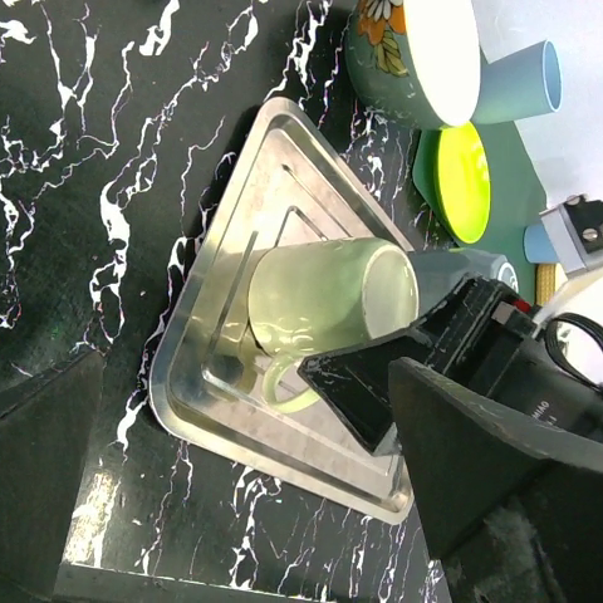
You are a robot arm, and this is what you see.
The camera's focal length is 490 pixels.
1. Identify the one nearer the gripper fingertips: the mug @ (325, 295) or the tray @ (293, 194).
The mug.
